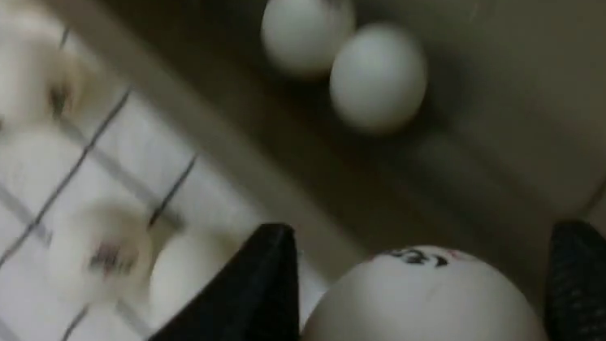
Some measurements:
what is distance of the ball at pixel (379,69) to the camera
Use a full sentence. -> The distance from the camera to the ball at pixel (379,69) is 28.0 cm.
Any idea how wide the ball at pixel (379,69) is? Use a full sentence. -> The estimated width of the ball at pixel (379,69) is 3.8 cm.
